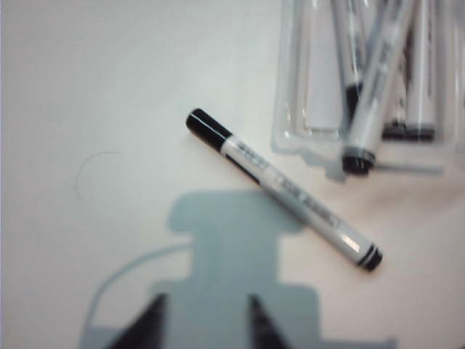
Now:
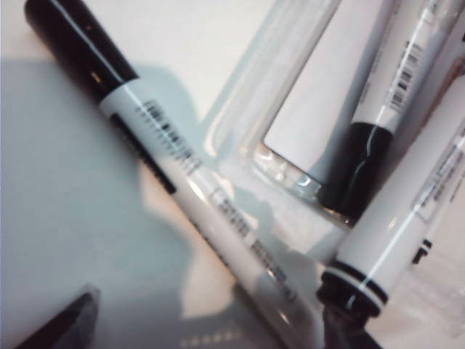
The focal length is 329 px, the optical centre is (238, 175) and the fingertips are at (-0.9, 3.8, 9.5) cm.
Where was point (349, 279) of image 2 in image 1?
[354, 154]
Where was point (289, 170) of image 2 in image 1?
[325, 135]
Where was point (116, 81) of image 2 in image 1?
[223, 139]
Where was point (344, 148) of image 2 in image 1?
[347, 105]
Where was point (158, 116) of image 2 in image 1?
[243, 148]
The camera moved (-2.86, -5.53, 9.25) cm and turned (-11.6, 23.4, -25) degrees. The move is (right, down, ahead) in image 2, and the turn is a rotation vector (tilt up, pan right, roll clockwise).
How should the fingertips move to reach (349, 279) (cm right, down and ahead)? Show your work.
Same point in image 1: (354, 154)
Lens distortion: small
Without the rotation = (354, 154) rotated by (11.6, -23.4, 25) degrees = (232, 111)
Shift in y = 111 - 279 = -168 px
Pixels from centre = 111 - 175 = -64 px
Depth = (focal length · move down - pixels from centre · move ahead) / shift = (329 · (-5.53) - (-64) · 9.25) / (-168) = (-1819.37 - (-592)) / (-168) = -1227.37 / (-168) = 7.3 cm
Right of the camera = (x - centre x) · depth / focal length = (349 - 238) · 7.3 / 329 = 2.5 cm
Down from the camera = (y - centre y) · depth / focal length = (279 - 175) · 7.3 / 329 = 2.3 cm
From the fingertips = (right, down, depth) - fingertips = (2.5, 2.3, 7.3) - (-0.9, 3.8, 9.5) = (3.4, -1.5, -2.2) cm
Would closing now pinch that exact spot? no
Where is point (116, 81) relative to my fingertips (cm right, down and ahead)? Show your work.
Same point in image 1: (223, 139)
Lens distortion: small
Without the rotation = (223, 139) rotated by (11.6, -23.4, 25) degrees = (114, 28)
Shift in y = 28 - 81 = -53 px
Pixels from centre = 28 - 175 = -147 px
Depth = (focal length · move down - pixels from centre · move ahead) / shift = (329 · (-5.53) - (-147) · 9.25) / (-53) = (-1819.37 - (-1359.75)) / (-53) = -459.62 / (-53) = 8.7 cm
Right of the camera = (x - centre x) · depth / focal length = (116 - 238) · 8.7 / 329 = -3.2 cm
Down from the camera = (y - centre y) · depth / focal length = (81 - 175) · 8.7 / 329 = -2.5 cm
From the fingertips = (right, down, depth) - fingertips = (-3.2, -2.5, 8.7) - (-0.9, 3.8, 9.5) = (-2.3, -6.3, -0.8) cm
Would closing now pinch that exact spot? no
